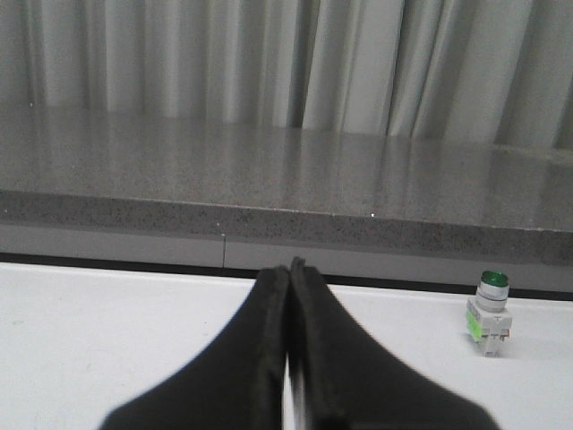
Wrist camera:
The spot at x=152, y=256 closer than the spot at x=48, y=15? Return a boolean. true
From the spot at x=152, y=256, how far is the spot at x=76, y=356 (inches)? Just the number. 6.7
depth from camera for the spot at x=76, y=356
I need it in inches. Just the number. 15.5
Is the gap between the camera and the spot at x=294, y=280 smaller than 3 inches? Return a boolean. false
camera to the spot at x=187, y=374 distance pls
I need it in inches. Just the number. 2.7
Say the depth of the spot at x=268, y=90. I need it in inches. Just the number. 44.0
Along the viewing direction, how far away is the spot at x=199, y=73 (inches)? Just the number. 44.0
